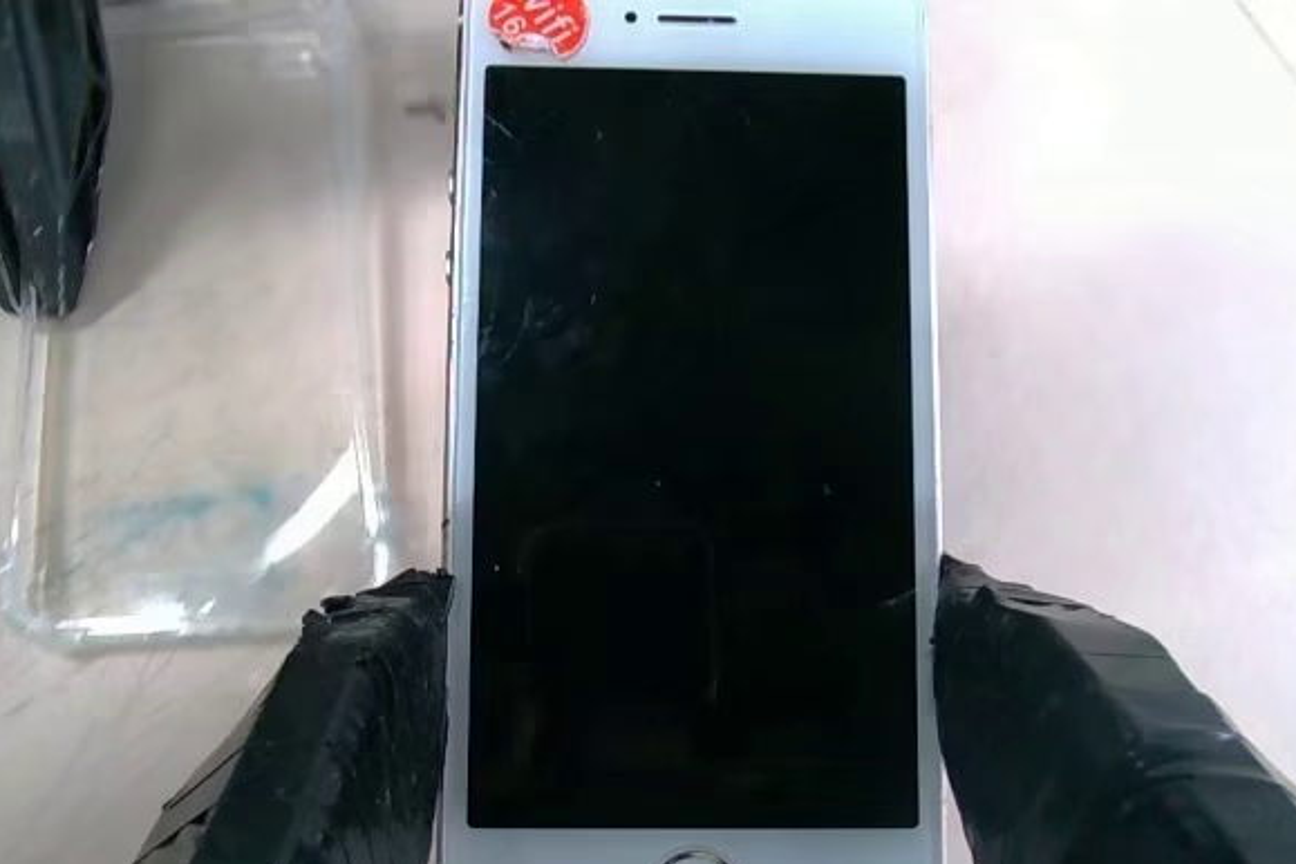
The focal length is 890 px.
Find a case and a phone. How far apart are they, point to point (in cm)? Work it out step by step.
Case: at (204, 426), depth ~ 15.0 cm
Phone: at (692, 451), depth ~ 9.6 cm
Difference in the image plane ~ 7.8 cm
Depth difference = 15.0 - 9.6 = 5.4 cm
Total distance = sqrt(difference in the image plane**2 + depth difference**2) = sqrt(7.8**2 + 5.4**2) = 9.5 cm
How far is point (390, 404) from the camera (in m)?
0.15
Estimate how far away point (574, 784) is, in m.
0.09
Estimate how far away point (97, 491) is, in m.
0.14
